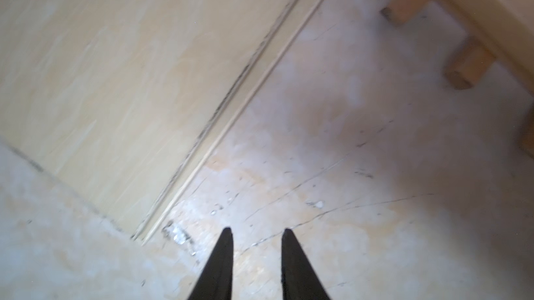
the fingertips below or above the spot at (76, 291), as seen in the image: above
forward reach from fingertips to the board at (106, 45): 0.114 m
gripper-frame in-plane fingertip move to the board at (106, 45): left by 0.116 m; up by 0.059 m
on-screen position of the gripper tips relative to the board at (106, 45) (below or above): below
